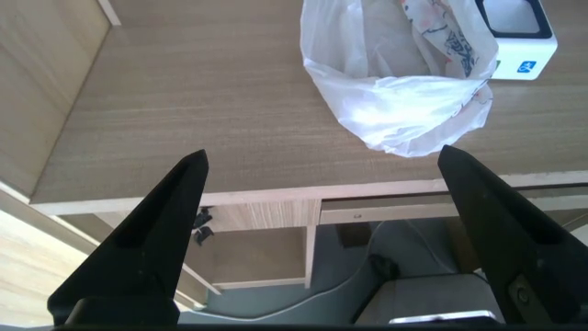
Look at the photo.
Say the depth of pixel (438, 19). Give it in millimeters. 381mm
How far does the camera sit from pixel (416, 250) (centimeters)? 91.6cm
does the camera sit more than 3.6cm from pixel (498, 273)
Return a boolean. true
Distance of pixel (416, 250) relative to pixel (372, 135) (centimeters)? 73.4cm
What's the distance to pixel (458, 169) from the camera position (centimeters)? 11.3cm
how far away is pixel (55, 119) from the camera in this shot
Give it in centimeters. 34.1cm
